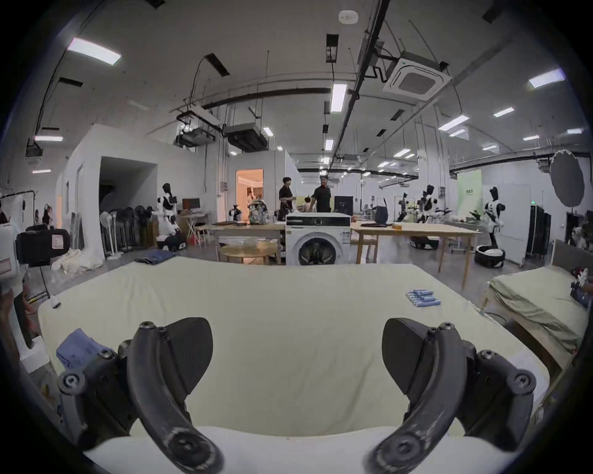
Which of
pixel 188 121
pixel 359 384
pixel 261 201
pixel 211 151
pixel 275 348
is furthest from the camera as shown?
pixel 211 151

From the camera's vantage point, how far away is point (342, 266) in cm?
106.2

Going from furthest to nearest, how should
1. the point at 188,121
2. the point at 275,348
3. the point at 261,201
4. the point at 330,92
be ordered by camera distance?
the point at 188,121
the point at 330,92
the point at 261,201
the point at 275,348

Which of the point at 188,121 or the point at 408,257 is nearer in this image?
the point at 408,257

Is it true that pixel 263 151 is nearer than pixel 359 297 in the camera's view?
No

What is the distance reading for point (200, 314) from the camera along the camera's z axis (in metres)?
0.541

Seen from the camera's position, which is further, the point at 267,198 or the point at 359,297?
the point at 267,198

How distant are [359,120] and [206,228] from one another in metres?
8.566

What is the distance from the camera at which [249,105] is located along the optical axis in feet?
18.810

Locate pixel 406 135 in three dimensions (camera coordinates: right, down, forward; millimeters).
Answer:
(4911, -4531, 5973)

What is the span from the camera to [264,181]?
21.232ft

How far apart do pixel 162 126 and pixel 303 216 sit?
690.1 centimetres

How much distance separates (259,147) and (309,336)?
679.6cm

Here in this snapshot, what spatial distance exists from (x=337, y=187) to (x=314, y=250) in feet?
24.121

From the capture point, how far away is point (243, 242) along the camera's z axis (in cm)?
227.8

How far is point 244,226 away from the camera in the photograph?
175.6cm

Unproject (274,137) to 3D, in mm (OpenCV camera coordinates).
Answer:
(-1134, -5215, 8204)

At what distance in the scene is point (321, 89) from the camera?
3.098m

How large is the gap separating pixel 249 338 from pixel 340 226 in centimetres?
127.2

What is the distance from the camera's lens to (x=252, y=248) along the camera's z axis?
2.077 metres

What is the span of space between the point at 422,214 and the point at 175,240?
5.993 metres

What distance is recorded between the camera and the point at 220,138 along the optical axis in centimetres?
564.3

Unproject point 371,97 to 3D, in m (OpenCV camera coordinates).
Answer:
(2.849, -5.339, 4.906)
